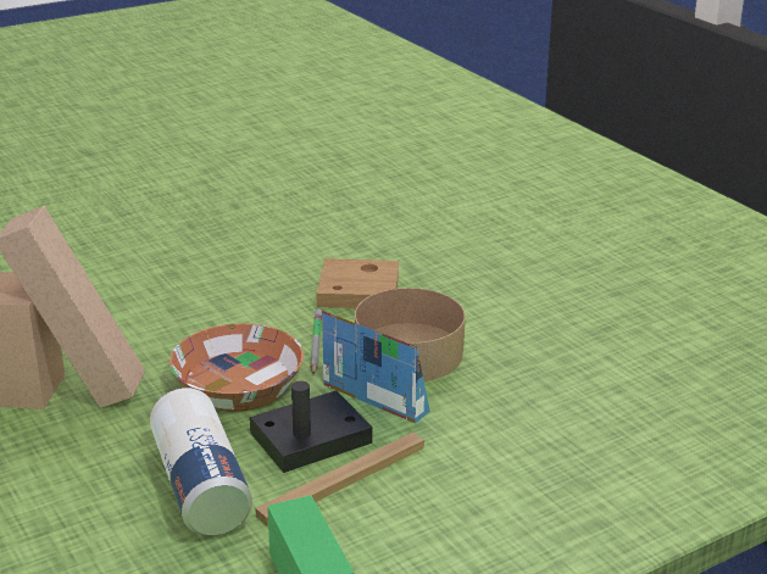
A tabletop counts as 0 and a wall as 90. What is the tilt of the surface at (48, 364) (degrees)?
Around 90°
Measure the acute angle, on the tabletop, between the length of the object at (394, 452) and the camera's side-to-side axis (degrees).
Around 39°
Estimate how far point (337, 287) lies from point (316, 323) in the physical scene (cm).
Around 6 cm
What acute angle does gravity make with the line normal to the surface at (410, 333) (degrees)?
Around 0°
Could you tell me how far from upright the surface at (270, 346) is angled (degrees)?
Around 30°
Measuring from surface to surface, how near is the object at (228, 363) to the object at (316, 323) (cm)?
Around 2 cm
